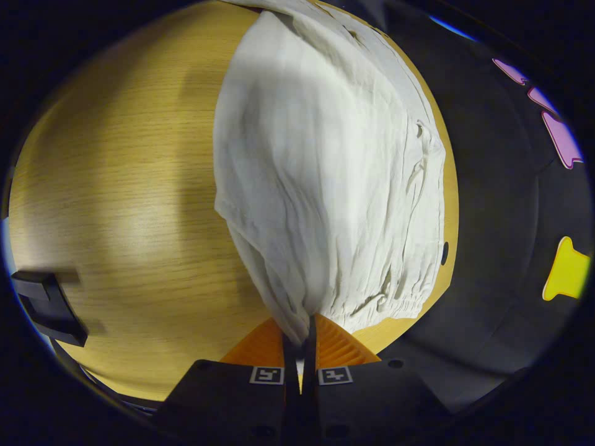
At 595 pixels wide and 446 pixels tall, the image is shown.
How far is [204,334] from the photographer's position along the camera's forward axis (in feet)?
0.376

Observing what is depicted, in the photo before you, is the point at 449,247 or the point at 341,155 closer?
the point at 341,155

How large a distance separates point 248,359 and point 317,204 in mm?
106

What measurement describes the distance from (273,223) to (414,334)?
0.677 meters

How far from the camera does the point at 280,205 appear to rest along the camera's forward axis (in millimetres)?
111

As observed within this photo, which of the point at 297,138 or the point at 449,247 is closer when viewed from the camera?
the point at 297,138

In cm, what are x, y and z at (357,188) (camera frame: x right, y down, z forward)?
(4.6, -3.0, 14.6)

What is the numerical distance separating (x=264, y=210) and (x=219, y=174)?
34 millimetres

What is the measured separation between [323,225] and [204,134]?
0.350 ft

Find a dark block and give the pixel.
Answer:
[48,306]

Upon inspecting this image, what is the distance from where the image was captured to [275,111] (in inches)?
4.03

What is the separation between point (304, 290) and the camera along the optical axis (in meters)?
0.119

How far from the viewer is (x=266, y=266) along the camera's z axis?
10.7 cm

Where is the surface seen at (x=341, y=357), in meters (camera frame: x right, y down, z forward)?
(0.021, 0.072, 0.072)

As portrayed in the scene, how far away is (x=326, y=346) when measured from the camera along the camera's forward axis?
0.082 metres

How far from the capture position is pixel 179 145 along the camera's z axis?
0.102 meters

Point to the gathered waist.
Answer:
(389, 297)

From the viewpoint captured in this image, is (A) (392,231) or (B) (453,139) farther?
(B) (453,139)

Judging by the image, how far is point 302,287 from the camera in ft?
0.388
